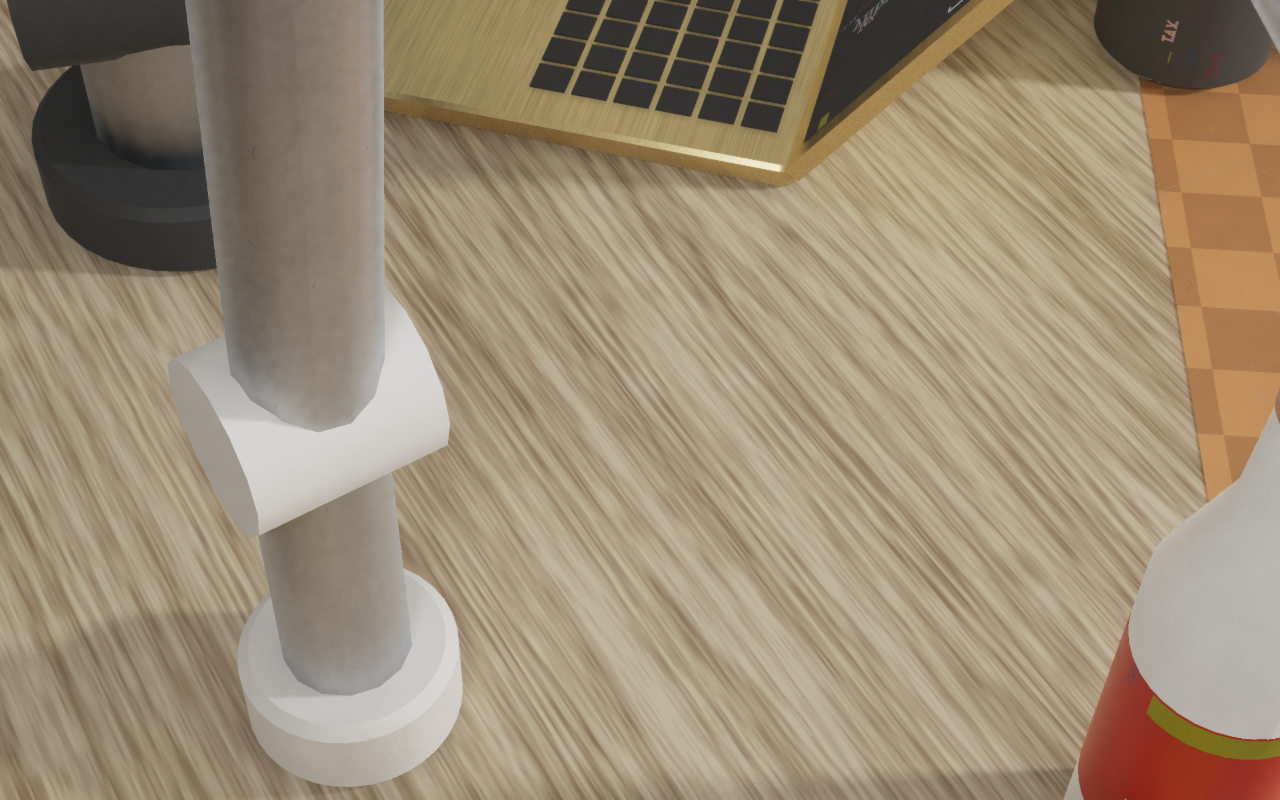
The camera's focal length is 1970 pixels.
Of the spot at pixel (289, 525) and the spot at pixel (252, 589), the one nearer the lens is the spot at pixel (289, 525).
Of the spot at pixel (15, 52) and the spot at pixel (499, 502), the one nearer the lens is the spot at pixel (499, 502).
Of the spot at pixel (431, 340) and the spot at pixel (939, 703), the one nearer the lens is the spot at pixel (939, 703).
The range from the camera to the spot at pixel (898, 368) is 0.774 metres.
